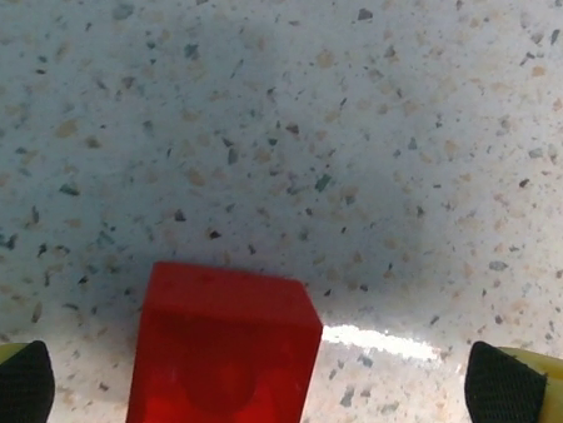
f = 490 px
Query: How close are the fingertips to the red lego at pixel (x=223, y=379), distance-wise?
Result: 0.9 centimeters
